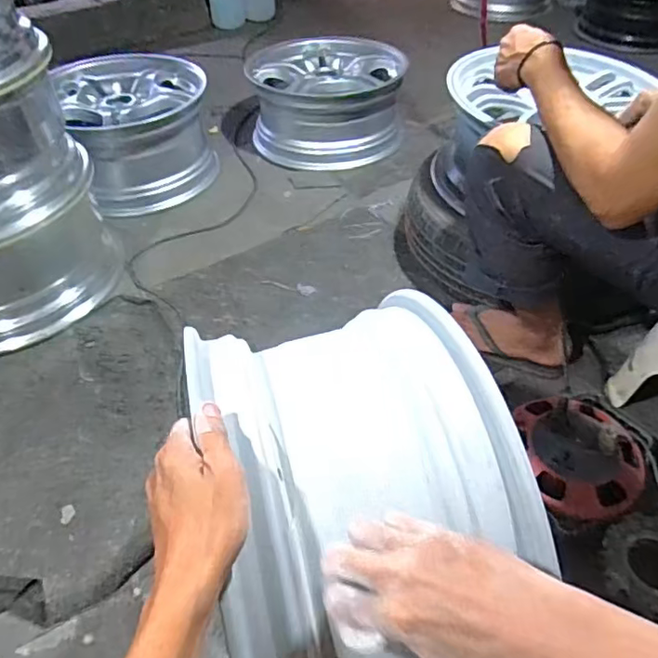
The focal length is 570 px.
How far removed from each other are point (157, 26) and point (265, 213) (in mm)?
1398

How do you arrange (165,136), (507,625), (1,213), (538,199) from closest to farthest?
(507,625) < (538,199) < (1,213) < (165,136)

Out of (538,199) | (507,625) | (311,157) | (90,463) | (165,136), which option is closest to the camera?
(507,625)

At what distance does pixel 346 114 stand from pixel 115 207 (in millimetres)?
635

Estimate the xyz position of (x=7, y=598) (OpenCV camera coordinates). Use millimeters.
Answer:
(-432, 362, 761)

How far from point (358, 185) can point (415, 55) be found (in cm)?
81.5

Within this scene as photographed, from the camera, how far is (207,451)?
0.39 m

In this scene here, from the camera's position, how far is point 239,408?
1.463ft

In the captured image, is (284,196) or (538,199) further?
(284,196)

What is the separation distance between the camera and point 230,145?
162.5cm

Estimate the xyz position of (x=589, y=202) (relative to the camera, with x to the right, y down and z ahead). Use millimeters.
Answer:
(317, -154, 688)

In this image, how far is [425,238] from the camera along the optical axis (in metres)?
1.13

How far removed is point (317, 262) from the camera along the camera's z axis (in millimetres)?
1262

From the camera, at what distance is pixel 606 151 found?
65.2 centimetres

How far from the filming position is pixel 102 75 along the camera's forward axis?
57.09 inches

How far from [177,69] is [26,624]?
132.6 cm

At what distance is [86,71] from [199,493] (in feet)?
4.75

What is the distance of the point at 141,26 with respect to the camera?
2.28m

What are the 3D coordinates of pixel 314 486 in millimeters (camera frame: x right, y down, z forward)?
(-11, 119, 427)

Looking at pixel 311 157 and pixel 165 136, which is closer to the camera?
pixel 165 136

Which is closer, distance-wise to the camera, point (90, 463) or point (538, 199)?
point (538, 199)

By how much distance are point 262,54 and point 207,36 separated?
815mm

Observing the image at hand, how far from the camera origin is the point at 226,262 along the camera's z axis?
127.8cm
